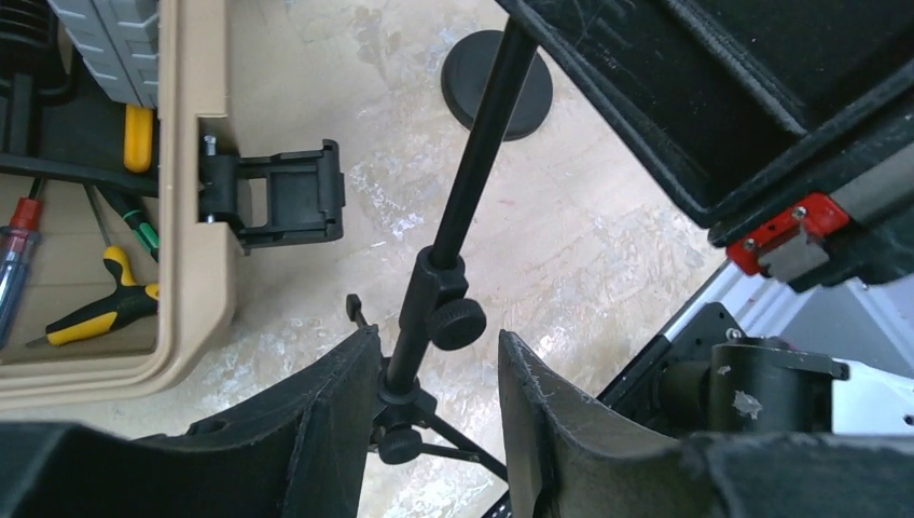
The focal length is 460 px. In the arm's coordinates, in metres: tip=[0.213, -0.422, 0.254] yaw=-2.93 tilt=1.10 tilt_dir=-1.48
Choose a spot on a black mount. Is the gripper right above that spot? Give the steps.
Black mount: at (442, 317)
Going straight down, the gripper lands at: (415, 348)
Gap right in the image: about 0.004 m
Gap up in the image: about 0.009 m
Image right, in the arm's axes = (cos(yaw), sin(yaw)) = (cos(-2.93), sin(-2.93)) = (-0.978, -0.210)
Image up, in the arm's axes = (-sin(yaw), cos(yaw)) = (0.210, -0.978)
Move = gap right * image right + gap up * image up = 0.004 * (-0.978, -0.210) + 0.009 * (0.210, -0.978) = (-0.002, -0.010) m
Target = tip + move = (0.213, -0.422) + (-0.002, -0.010) = (0.211, -0.432) m
Length of the move = sqrt((-0.002)^2 + (-0.010)^2) = 0.010 m
Lined up (within 0.02 m)? 0.010 < 0.02, so yes
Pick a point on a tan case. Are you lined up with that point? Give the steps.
Tan case: at (128, 364)
Going straight down, the gripper lands at: (415, 348)
Gap right in the image: about -0.113 m
Gap up in the image: about -0.008 m
Image right, in the arm's axes = (cos(yaw), sin(yaw)) = (cos(-2.93), sin(-2.93)) = (-0.978, -0.210)
Image up, in the arm's axes = (-sin(yaw), cos(yaw)) = (0.210, -0.978)
Move = gap right * image right + gap up * image up = -0.113 * (-0.978, -0.210) + (-0.008) * (0.210, -0.978) = (0.109, 0.032) m
Target = tip + move = (0.213, -0.422) + (0.109, 0.032) = (0.322, -0.390) m
Length of the move = sqrt(0.109^2 + 0.032^2) = 0.114 m
Lined up (within 0.02 m)? 0.114 >= 0.02, so no
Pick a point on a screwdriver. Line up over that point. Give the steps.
Screwdriver: at (132, 304)
Going straight down, the gripper lands at: (415, 348)
Gap right in the image: about -0.173 m
Gap up in the image: about 0.034 m
Image right, in the arm's axes = (cos(yaw), sin(yaw)) = (cos(-2.93), sin(-2.93)) = (-0.978, -0.210)
Image up, in the arm's axes = (-sin(yaw), cos(yaw)) = (0.210, -0.978)
Move = gap right * image right + gap up * image up = -0.173 * (-0.978, -0.210) + 0.034 * (0.210, -0.978) = (0.176, 0.003) m
Target = tip + move = (0.213, -0.422) + (0.176, 0.003) = (0.389, -0.419) m
Length of the move = sqrt(0.176^2 + 0.003^2) = 0.176 m
Lined up to begin with (within 0.02 m)? 0.176 >= 0.02, so no
